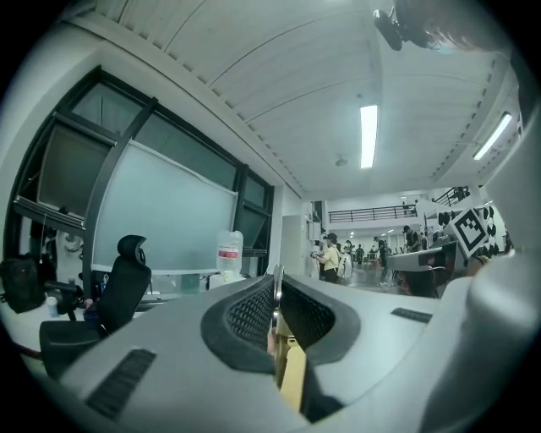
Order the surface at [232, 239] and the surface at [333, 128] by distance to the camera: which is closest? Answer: The surface at [232, 239] is in front.
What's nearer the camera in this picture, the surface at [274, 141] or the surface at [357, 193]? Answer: The surface at [274, 141].
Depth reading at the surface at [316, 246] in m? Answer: Around 3.08 meters.
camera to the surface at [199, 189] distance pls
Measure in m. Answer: Depth: 1.48 meters.
